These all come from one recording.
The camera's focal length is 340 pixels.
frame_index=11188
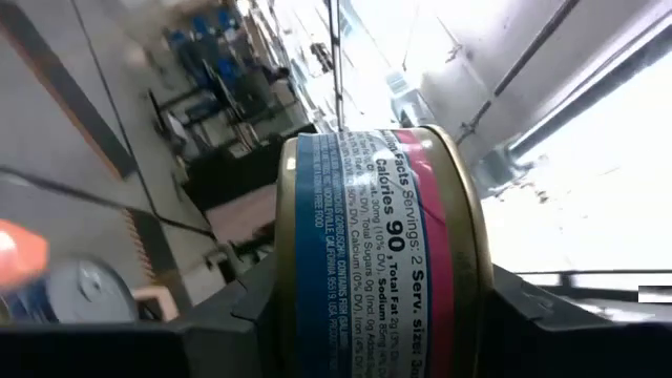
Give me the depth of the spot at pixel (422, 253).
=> 72 millimetres.
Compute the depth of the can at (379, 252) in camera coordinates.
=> 71 millimetres.
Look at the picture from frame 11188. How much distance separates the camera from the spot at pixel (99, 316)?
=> 268 millimetres.
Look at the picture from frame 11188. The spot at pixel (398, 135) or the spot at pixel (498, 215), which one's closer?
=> The spot at pixel (398, 135).
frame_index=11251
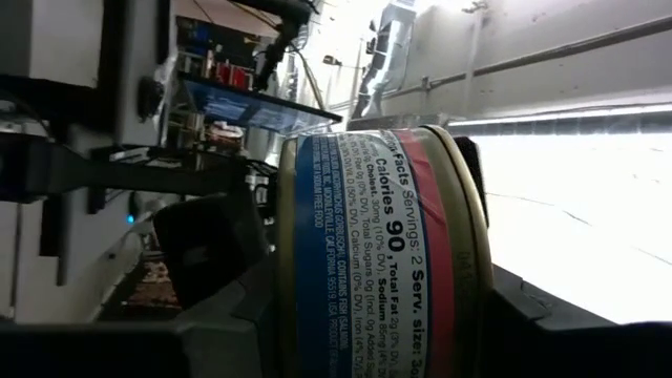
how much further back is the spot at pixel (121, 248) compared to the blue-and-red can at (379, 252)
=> 3996 millimetres.
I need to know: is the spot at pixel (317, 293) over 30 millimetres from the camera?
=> Yes.
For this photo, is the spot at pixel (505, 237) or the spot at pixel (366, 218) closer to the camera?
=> The spot at pixel (366, 218).
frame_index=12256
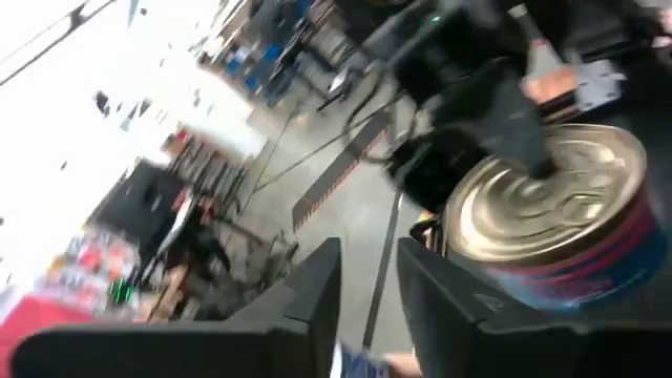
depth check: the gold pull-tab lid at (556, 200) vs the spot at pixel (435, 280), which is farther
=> The gold pull-tab lid at (556, 200).
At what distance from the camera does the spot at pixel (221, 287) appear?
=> 3049 millimetres.
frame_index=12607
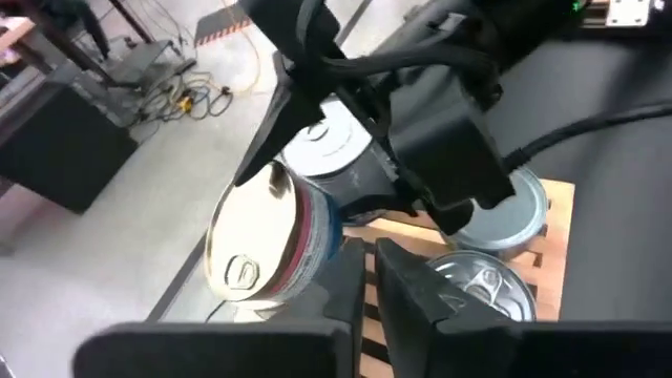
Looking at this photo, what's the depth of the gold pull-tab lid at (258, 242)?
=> 202 millimetres.
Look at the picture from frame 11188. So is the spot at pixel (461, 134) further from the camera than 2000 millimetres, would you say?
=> Yes.
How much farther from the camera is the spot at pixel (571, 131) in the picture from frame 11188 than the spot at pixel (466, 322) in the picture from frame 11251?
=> 1982 millimetres.
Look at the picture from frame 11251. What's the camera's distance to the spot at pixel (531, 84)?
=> 2283 millimetres.
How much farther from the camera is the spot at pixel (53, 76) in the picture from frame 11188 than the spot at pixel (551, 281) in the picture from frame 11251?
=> 733 millimetres.
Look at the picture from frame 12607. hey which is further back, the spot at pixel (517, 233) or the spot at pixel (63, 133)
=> The spot at pixel (63, 133).
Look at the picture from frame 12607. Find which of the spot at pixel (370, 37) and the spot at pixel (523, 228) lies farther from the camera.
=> The spot at pixel (370, 37).
